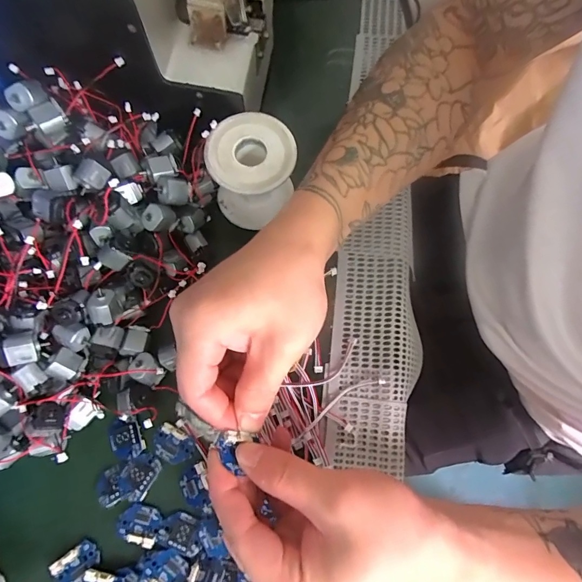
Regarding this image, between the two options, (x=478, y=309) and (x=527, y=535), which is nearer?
(x=527, y=535)

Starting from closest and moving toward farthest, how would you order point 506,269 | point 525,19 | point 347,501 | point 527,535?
point 347,501 < point 527,535 < point 525,19 < point 506,269

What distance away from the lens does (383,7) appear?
400 mm

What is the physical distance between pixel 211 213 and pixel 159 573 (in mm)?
261

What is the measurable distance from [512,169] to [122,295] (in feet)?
1.186

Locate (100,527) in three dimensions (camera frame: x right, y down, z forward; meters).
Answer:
(-0.130, 0.162, 0.269)

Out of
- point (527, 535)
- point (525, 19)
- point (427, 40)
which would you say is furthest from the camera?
point (427, 40)

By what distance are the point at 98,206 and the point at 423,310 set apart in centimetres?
31.2

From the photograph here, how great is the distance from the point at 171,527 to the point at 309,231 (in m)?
0.220

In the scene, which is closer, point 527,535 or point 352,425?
point 527,535

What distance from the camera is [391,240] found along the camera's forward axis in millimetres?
325

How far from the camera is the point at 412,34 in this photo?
11.22 inches

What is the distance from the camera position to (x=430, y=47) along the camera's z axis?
0.274 meters

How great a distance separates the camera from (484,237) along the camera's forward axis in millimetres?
358

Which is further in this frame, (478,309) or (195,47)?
(478,309)

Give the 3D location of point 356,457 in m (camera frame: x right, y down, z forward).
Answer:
(0.047, 0.120, 0.283)

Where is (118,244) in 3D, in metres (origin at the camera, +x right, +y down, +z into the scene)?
(-0.115, -0.031, 0.262)

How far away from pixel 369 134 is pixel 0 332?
0.269 m

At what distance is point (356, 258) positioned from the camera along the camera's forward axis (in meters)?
0.322

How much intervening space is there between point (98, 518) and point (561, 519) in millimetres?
303

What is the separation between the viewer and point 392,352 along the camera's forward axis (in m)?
0.302

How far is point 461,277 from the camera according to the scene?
42.0 cm

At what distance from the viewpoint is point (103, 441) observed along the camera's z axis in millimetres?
284
